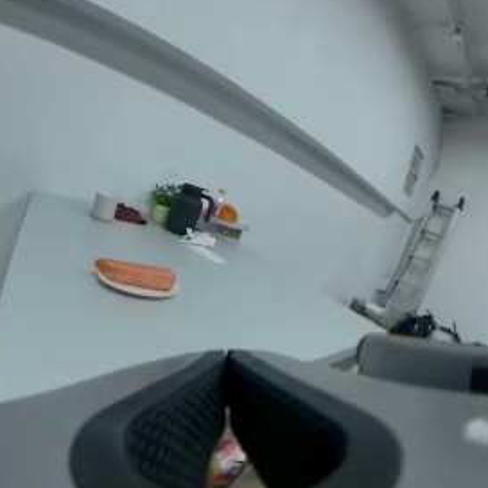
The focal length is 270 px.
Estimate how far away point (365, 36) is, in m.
1.546
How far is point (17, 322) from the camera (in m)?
0.297
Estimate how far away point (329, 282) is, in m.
2.361
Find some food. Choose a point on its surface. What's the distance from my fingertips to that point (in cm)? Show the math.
Where the fingertips would meet: pixel (235, 341), depth ≈ 11.0 cm
Food: pixel (137, 277), depth ≈ 51.5 cm
Ahead = object depth − fingertip depth = 51.5 − 11.0 = 40.5 cm
Right of the fingertips ≈ -16.5 cm
Down from the fingertips ≈ 6.6 cm
Total distance = √(ahead² + right² + down²) = √(40.5² + (-16.5)² + 6.6²) = 44.2 cm
